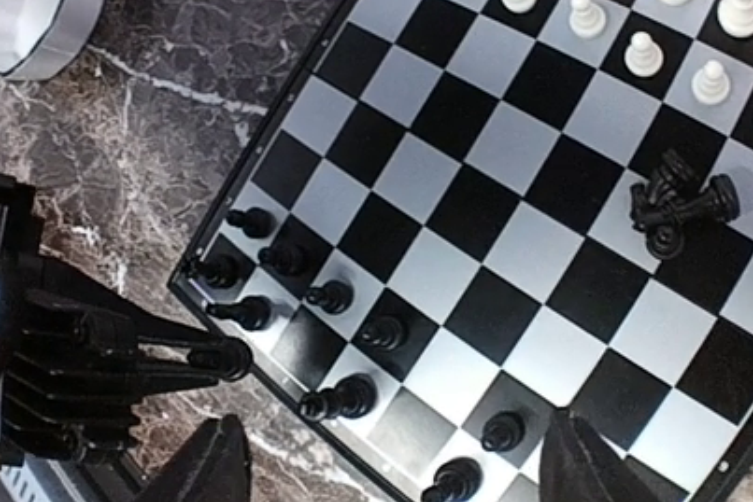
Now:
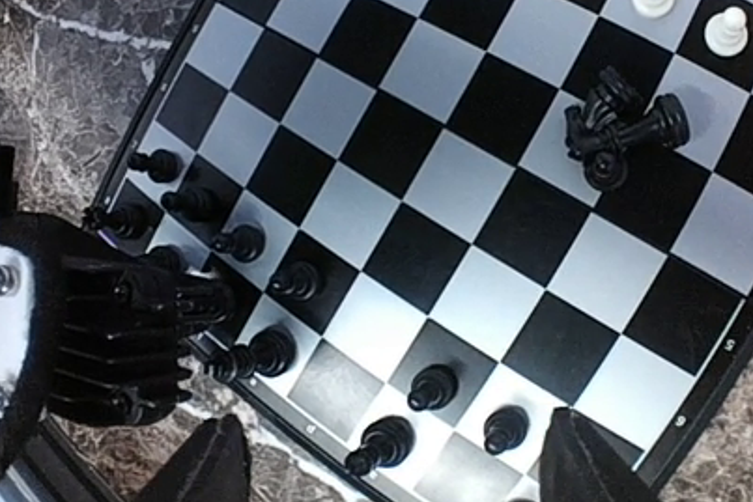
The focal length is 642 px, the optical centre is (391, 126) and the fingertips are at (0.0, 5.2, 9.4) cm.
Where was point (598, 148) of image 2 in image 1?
[659, 221]
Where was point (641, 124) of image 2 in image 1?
[698, 200]
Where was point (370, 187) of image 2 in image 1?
[453, 251]
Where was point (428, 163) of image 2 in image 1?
[507, 231]
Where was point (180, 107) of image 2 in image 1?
[274, 169]
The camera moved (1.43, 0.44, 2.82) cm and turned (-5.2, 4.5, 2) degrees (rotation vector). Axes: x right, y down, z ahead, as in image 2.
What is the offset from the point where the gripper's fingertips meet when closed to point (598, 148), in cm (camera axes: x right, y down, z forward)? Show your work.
Match in image 1: (659, 221)
Lens distortion: too large to triangulate
Depth by eye ≈ 20.4 cm
Right of the camera ≈ 6.8 cm
Down from the camera ≈ 0.7 cm
Offset = (right, down, depth) - fingertips = (6.8, 0.7, 20.4) - (0.0, 5.2, 9.4) = (6.8, -4.5, 11.0) cm
If I closed now, would that point be between the fingertips? no
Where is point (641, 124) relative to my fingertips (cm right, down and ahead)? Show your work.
Match in image 1: (698, 200)
Lens distortion: too large to triangulate
Depth by eye ≈ 20.1 cm
Right of the camera ≈ 8.3 cm
Down from the camera ≈ -0.1 cm
Offset = (right, down, depth) - fingertips = (8.3, -0.1, 20.1) - (0.0, 5.2, 9.4) = (8.3, -5.3, 10.7) cm
If I closed now, would that point be between the fingertips? no
